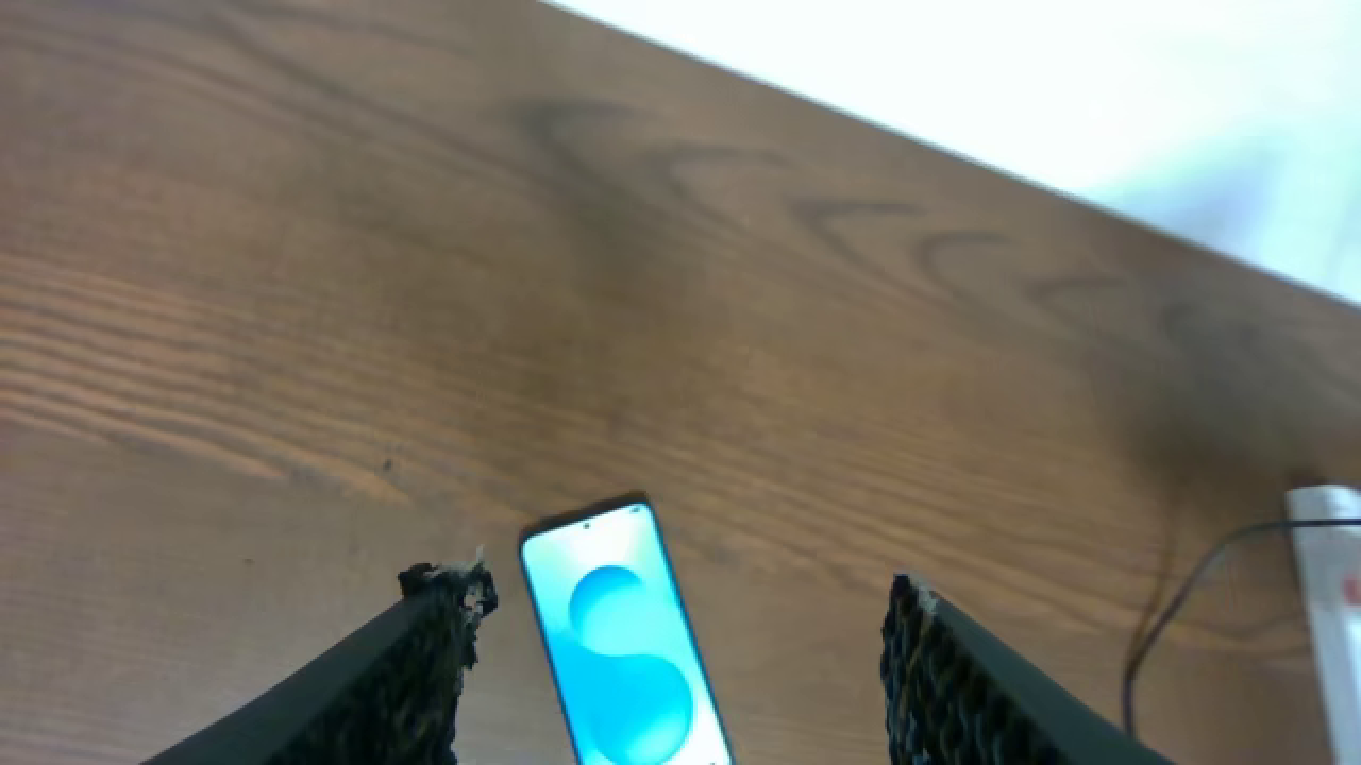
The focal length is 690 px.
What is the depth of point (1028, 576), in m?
0.457
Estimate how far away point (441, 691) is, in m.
0.091
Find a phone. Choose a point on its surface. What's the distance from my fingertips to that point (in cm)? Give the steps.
Where the fingertips would meet: pixel (678, 627), depth ≈ 9.5 cm
Phone: pixel (641, 710), depth ≈ 35.2 cm
Forward = object depth - fingertip depth = 35.2 - 9.5 = 25.7 cm
Right of the fingertips ≈ -2.2 cm
Down from the fingertips ≈ 13.4 cm
Distance = √(forward² + right² + down²) = √(25.7² + (-2.2)² + 13.4²) = 29.1 cm
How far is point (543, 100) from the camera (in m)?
0.455
